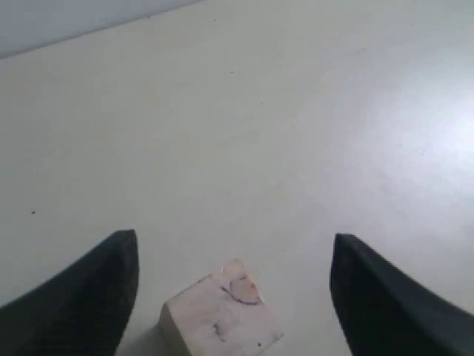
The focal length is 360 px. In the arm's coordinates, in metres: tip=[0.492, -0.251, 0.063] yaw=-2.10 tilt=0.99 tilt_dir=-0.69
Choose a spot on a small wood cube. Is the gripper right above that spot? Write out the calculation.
Small wood cube: pixel (221, 319)
Going straight down, the gripper lands at: (214, 294)
Offset right in the picture ≈ 0.003 m
Offset up in the picture ≈ -0.010 m
Picture right, in the arm's axes = (cos(yaw), sin(yaw)) = (cos(-2.10), sin(-2.10)) = (-0.505, -0.863)
Picture up, in the arm's axes = (-sin(yaw), cos(yaw)) = (0.863, -0.505)
Move = offset right × picture right + offset up × picture up = 0.003 × (-0.505, -0.863) + (-0.010) × (0.863, -0.505) = (-0.010, 0.002) m
New position = tip + move = (0.492, -0.251) + (-0.010, 0.002) = (0.482, -0.249) m
Distance to move = √((-0.010)² + 0.002²) = 0.010 m
Lined up (within 0.02 m)? 0.010 < 0.02, so yes
